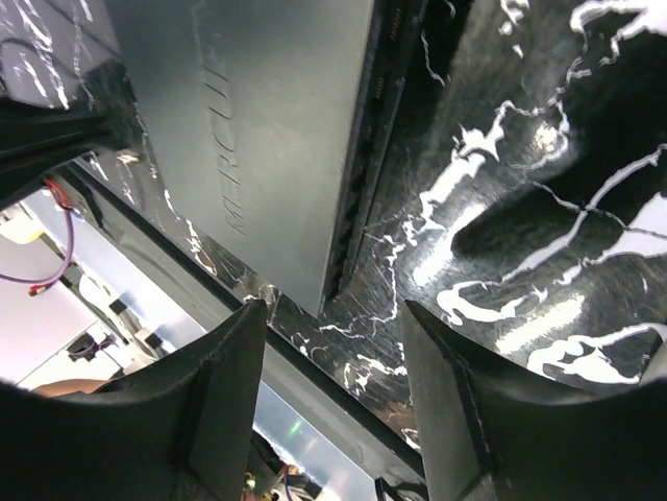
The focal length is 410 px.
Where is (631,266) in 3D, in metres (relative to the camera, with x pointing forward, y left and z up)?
(0.105, -0.077, -0.003)

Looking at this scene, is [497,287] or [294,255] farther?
[294,255]

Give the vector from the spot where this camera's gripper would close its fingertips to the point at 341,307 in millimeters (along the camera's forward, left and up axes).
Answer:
(77, -4, -9)

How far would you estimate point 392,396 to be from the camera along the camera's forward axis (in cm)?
26.3

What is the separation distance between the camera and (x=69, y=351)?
2.561 meters

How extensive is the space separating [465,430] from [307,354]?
0.816 feet

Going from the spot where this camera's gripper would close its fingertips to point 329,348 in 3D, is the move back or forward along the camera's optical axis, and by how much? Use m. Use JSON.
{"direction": "forward", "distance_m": 0.129}

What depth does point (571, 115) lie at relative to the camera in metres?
0.091

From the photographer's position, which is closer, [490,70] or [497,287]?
[490,70]

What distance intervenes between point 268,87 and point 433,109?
0.045 meters

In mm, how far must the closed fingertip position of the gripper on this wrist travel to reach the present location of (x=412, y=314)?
33

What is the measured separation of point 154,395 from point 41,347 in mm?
2873

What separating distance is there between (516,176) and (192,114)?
0.108 metres

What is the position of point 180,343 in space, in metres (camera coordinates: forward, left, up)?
(0.700, 0.270, -0.153)

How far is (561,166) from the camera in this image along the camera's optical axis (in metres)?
0.100

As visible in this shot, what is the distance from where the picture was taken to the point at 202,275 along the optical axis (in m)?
0.372

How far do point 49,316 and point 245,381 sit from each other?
107.94 inches

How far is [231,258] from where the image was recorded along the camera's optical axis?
282 millimetres

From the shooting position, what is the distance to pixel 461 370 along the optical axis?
0.084 metres

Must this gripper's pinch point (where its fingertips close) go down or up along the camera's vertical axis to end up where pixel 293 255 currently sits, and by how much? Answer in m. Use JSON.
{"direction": "up", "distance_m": 0.019}

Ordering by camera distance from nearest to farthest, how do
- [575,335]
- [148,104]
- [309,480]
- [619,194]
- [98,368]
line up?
[619,194] < [575,335] < [148,104] < [309,480] < [98,368]

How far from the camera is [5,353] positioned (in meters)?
2.214

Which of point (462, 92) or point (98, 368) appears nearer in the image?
point (462, 92)

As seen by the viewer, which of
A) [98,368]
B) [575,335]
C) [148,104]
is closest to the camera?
[575,335]

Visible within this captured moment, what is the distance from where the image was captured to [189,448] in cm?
7.1

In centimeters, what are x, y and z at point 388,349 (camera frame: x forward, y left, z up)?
(22.4, -2.8, -5.2)

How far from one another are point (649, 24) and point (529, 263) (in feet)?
0.225
